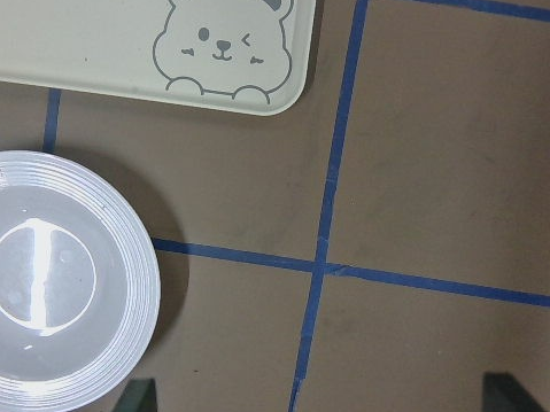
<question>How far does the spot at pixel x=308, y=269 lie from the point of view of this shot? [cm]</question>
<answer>Somewhere near 46.6 centimetres.</answer>
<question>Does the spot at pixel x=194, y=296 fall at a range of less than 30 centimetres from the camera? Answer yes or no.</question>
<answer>No.</answer>
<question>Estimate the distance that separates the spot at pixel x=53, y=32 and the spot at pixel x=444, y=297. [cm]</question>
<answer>Around 40.2 centimetres.</answer>
